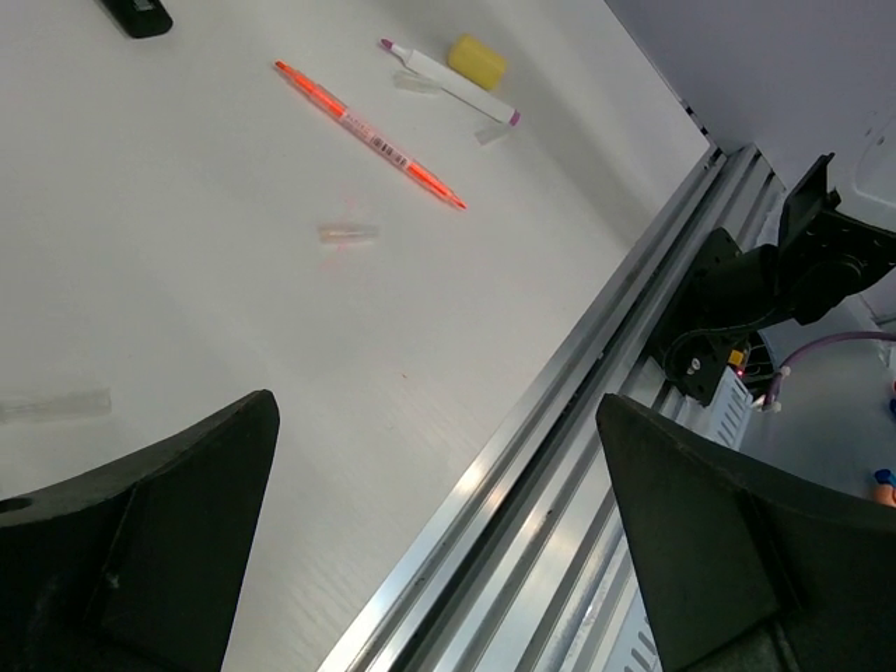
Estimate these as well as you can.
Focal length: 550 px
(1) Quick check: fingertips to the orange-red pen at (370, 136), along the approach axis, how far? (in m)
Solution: 0.223 m
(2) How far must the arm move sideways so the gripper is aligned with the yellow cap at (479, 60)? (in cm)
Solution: right 2.1 cm
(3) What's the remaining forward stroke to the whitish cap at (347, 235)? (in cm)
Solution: 15.6 cm
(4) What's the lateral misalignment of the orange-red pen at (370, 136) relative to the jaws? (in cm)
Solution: left 4.7 cm
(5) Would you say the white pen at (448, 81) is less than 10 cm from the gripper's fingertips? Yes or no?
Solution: no
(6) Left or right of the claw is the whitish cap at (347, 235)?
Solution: left
